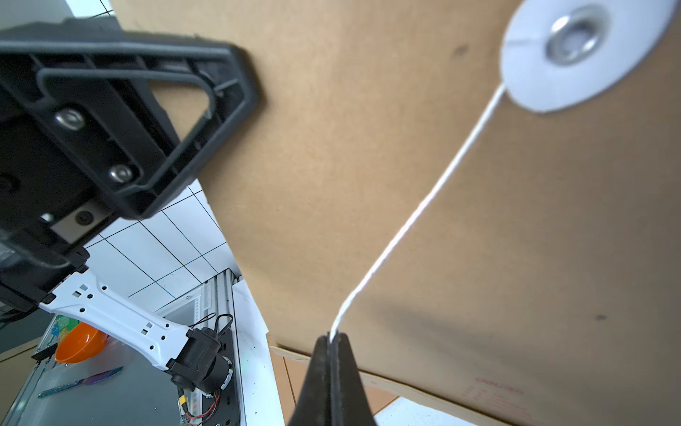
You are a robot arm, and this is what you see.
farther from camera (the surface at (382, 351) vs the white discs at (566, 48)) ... surface at (382, 351)
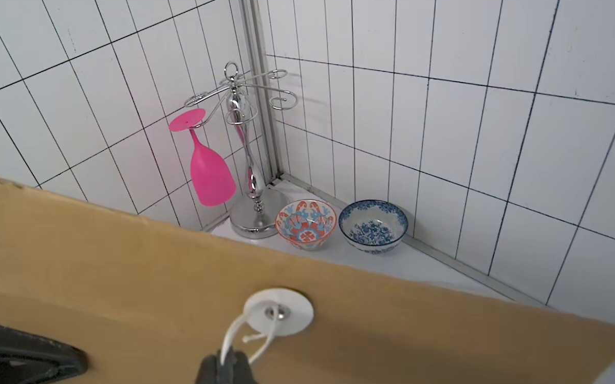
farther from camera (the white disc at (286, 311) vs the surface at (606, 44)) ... surface at (606, 44)
